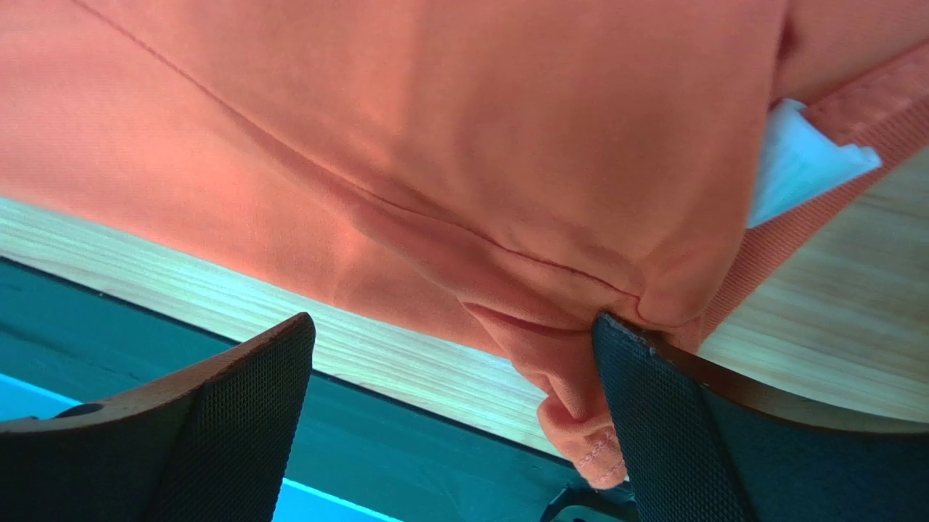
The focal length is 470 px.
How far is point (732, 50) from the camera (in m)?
0.09
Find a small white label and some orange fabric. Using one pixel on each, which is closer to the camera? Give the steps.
Small white label: at (808, 165), depth ≈ 9.5 cm
Orange fabric: at (462, 164), depth ≈ 12.5 cm
Compare the depths: 9.5 < 12.5
Closer to the camera: small white label
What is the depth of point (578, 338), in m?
0.14
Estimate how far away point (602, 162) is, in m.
0.12
